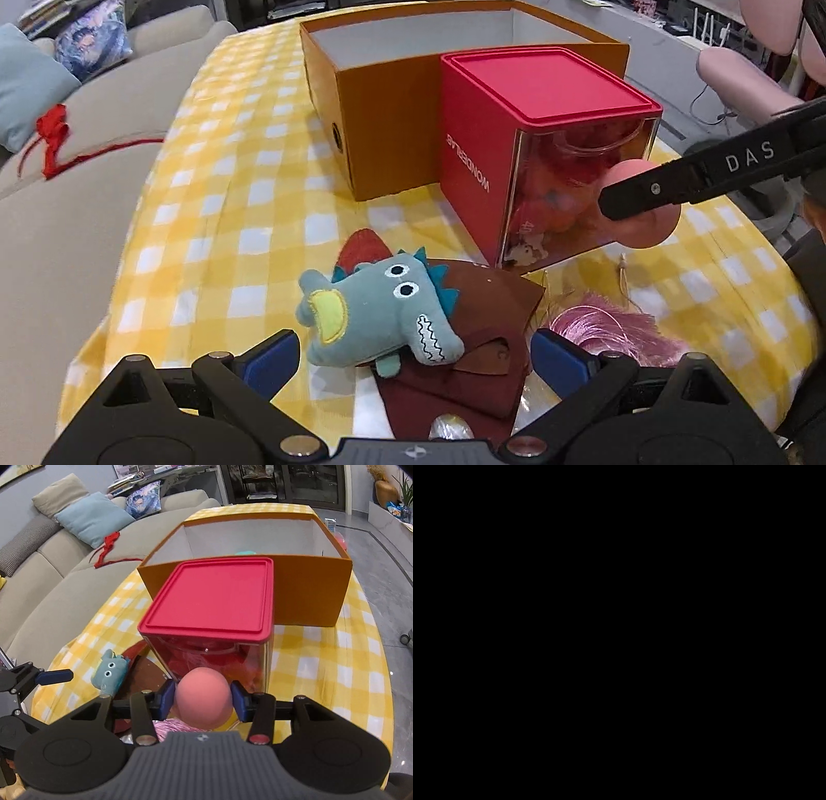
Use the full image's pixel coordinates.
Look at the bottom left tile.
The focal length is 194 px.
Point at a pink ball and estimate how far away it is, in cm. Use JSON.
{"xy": [202, 697], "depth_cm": 11.5}
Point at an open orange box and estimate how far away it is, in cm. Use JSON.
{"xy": [309, 599], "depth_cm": 22.0}
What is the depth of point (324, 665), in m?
0.211
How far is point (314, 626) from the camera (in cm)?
25.2
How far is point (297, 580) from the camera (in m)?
0.205
